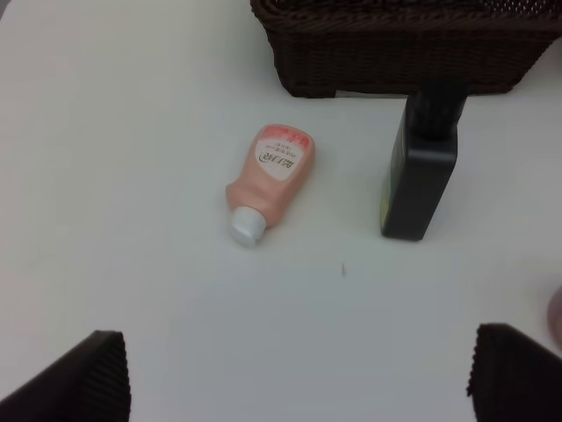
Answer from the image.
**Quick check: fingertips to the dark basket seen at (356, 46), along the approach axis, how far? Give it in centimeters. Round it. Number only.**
39

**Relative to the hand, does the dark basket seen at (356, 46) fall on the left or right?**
right

